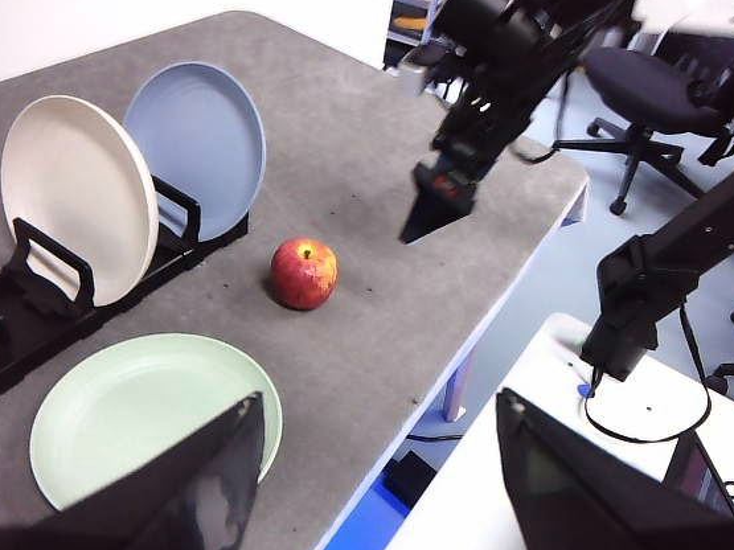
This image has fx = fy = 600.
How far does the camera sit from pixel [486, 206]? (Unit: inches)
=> 33.8 in
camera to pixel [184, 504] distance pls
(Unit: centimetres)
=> 8.9 cm
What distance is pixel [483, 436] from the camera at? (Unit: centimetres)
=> 58.5 cm
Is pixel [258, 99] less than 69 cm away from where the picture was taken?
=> No
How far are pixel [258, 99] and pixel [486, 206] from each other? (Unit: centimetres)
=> 40.3 cm
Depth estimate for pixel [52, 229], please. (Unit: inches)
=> 24.4 in
